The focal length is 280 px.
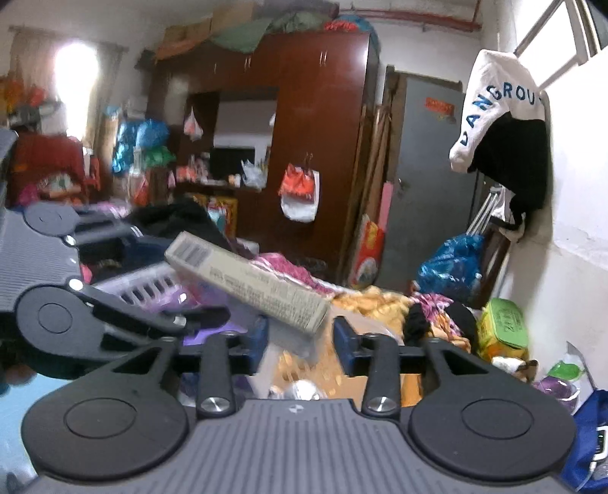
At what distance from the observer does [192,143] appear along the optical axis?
300.9cm

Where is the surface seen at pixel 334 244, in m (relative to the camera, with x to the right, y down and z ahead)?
(0.305, -0.085, 2.456)

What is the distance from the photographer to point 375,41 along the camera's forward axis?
84.75 inches

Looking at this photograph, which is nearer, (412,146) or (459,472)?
(459,472)

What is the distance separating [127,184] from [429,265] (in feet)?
10.165

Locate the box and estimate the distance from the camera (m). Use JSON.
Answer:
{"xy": [247, 285], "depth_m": 0.152}

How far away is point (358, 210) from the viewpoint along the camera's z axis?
2556mm

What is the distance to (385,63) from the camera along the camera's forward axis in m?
2.394

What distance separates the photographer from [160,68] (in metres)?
2.790

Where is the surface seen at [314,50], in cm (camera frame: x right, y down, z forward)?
(13.1, -186.1, 210.2)

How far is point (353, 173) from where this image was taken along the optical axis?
2280 millimetres

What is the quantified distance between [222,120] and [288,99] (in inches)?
47.73

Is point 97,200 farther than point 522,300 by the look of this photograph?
Yes

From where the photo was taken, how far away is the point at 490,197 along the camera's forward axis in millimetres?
1446

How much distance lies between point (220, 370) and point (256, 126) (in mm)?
3303

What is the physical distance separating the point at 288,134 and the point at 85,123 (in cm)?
263.1

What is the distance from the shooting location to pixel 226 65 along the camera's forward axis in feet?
8.063
